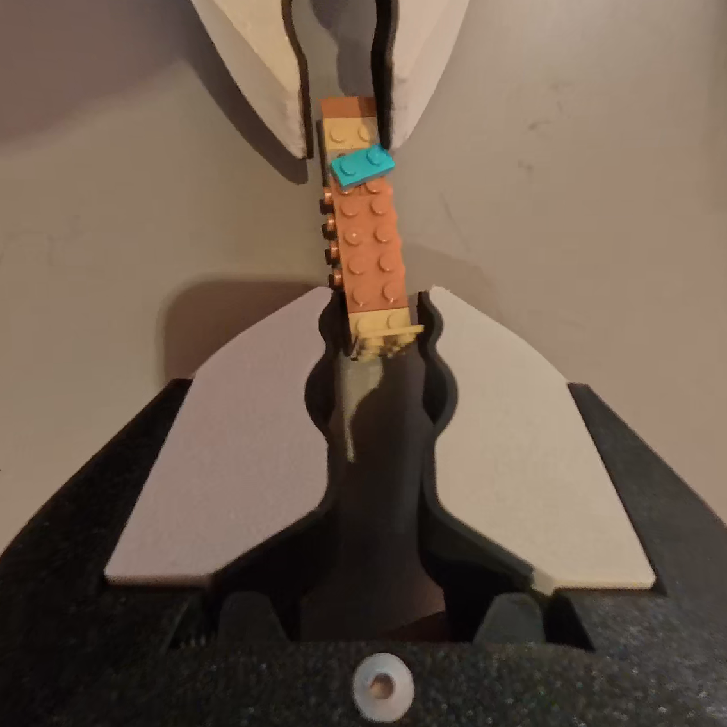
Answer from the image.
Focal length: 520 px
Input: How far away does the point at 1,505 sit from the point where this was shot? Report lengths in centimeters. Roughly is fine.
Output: 13 centimeters.
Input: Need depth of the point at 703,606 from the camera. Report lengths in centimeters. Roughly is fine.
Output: 6 centimeters.
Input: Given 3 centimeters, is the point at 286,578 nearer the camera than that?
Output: No.
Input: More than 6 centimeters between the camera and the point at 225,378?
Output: Yes.
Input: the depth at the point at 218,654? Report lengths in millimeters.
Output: 54 millimeters.
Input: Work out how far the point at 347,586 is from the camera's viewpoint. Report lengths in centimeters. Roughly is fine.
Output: 14 centimeters.
